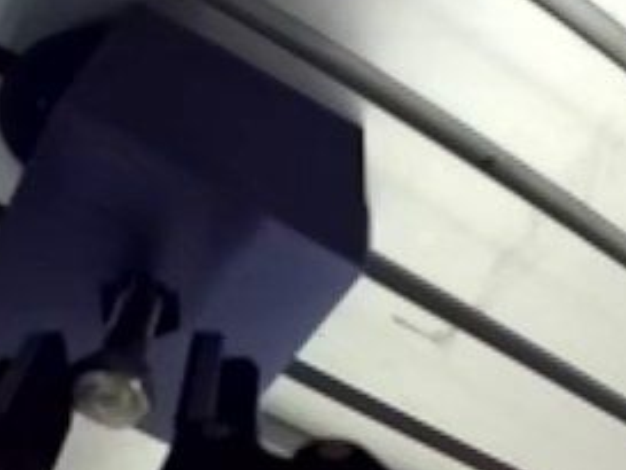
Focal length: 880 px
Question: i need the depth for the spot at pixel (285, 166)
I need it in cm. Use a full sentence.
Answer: In this image, the depth of the spot at pixel (285, 166) is roughly 20.4 cm.

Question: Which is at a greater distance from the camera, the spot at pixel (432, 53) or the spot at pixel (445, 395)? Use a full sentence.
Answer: Between the spot at pixel (432, 53) and the spot at pixel (445, 395), the one lying at greater depth is the spot at pixel (445, 395).

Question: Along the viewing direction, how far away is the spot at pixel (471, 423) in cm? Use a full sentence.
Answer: As far as I can tell, the spot at pixel (471, 423) is 30.5 cm from the camera.

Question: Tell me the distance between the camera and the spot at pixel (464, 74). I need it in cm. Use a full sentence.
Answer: The camera is separated from the spot at pixel (464, 74) by 23.8 cm.

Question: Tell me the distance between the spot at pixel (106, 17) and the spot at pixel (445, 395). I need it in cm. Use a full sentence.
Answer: The distance from the spot at pixel (106, 17) to the spot at pixel (445, 395) is 16.8 cm.

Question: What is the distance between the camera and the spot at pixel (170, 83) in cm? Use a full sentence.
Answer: Relative to the camera, the spot at pixel (170, 83) sits at a depth of 20.3 cm.

